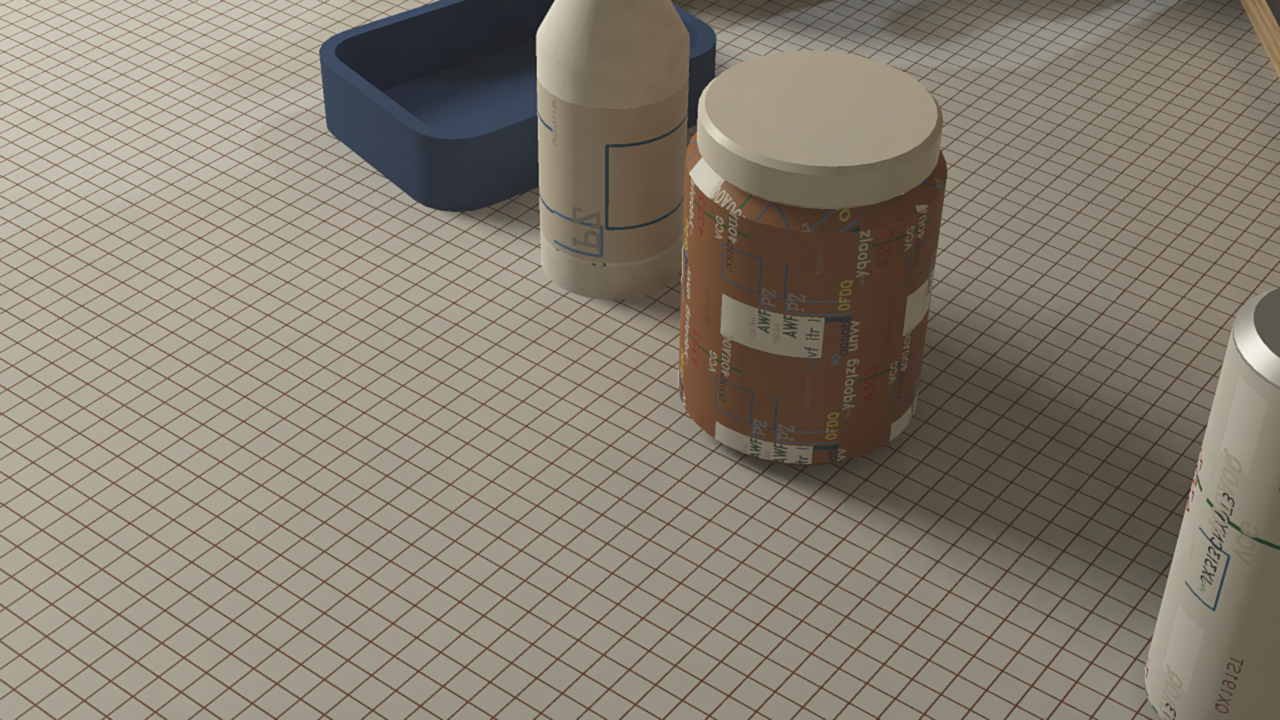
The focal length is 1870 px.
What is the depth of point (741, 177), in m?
0.563
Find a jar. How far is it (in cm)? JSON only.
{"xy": [809, 255], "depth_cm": 56.4}
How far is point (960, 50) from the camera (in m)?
0.858
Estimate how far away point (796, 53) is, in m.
0.607
